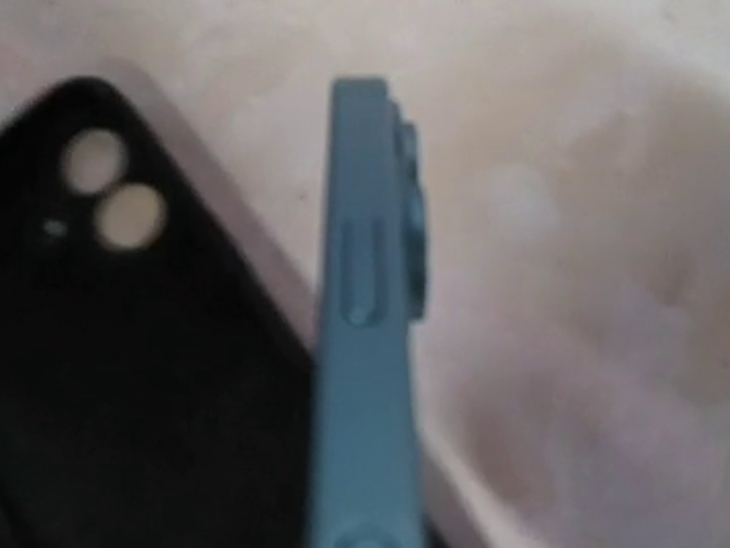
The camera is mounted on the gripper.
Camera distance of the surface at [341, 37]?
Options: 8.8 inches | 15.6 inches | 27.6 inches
8.8 inches

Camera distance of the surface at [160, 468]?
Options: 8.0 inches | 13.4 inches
8.0 inches

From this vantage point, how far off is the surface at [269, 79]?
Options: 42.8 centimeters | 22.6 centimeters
22.6 centimeters

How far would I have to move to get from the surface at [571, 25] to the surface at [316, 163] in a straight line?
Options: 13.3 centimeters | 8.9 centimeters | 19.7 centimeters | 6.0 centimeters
6.0 centimeters

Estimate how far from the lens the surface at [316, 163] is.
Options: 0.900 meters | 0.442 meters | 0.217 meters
0.217 meters

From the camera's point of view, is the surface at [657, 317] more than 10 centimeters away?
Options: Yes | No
Yes

